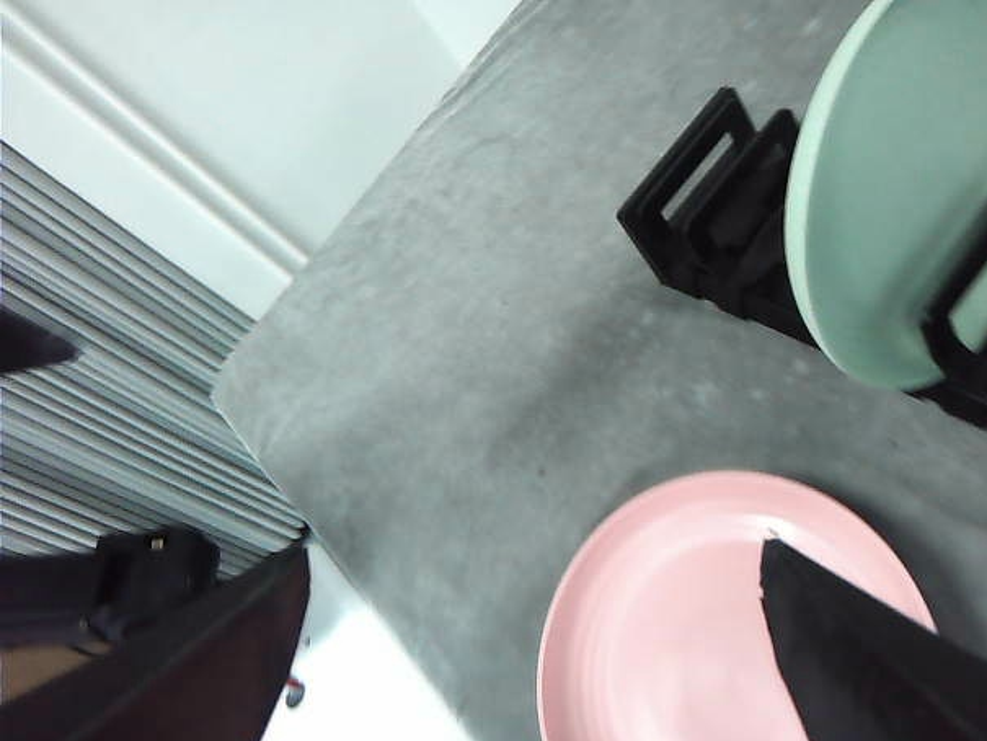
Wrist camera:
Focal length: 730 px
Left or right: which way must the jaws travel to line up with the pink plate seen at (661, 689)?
I'm going with right.
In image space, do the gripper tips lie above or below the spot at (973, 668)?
The gripper tips appear above the spot at (973, 668) in the image.
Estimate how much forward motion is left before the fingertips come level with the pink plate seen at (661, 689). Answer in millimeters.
About 204 mm along the axis.
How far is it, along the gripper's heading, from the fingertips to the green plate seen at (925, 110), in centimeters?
About 25.3 cm along the axis.
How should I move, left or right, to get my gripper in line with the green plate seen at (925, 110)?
Looks like right.
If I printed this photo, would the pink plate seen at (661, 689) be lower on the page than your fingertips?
Yes.
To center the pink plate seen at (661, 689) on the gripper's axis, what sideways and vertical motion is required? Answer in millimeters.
The gripper should go 67 mm to the right and 219 mm down.
